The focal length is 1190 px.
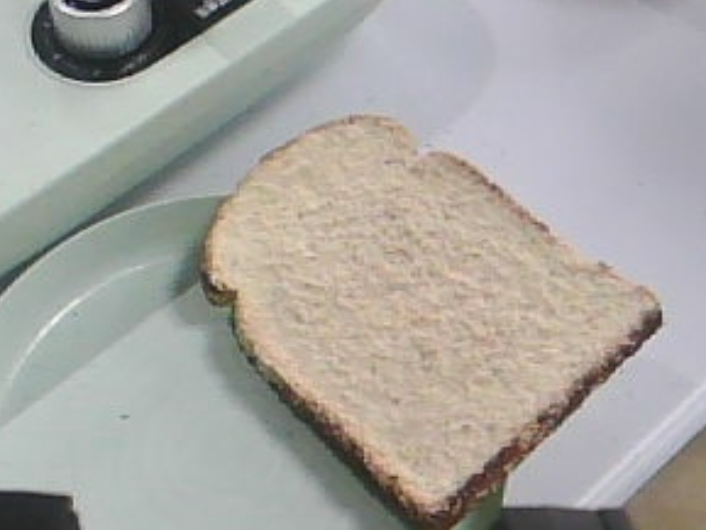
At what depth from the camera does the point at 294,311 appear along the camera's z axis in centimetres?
39.7

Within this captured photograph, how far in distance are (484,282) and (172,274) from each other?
0.114 m

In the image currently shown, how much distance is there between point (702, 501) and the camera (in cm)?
119.9

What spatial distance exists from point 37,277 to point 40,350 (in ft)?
0.085

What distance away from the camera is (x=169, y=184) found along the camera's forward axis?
0.458 meters

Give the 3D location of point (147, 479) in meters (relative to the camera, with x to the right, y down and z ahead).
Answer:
(-0.068, 0.071, 0.391)

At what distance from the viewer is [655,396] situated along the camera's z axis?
419 millimetres

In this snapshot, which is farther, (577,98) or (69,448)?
(577,98)

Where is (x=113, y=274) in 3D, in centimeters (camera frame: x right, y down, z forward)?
(-8.7, 0.4, 43.0)

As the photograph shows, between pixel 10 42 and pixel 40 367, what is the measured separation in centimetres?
11.4

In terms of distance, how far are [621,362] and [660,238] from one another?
0.081 metres

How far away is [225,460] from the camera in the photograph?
0.396 metres

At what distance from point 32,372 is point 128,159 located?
81 mm

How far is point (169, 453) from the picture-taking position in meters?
0.396

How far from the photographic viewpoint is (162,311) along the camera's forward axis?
425mm

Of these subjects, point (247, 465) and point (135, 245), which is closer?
point (247, 465)

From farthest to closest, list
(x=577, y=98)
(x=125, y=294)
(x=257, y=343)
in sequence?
(x=577, y=98), (x=125, y=294), (x=257, y=343)

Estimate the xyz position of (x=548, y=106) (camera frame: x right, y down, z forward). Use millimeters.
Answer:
(78, -63, 485)

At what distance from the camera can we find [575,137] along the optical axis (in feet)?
1.564

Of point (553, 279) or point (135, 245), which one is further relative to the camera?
point (135, 245)

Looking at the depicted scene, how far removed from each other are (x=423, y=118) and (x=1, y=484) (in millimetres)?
217

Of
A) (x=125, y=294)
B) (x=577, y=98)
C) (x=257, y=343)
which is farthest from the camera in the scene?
(x=577, y=98)

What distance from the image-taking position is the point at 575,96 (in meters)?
0.488
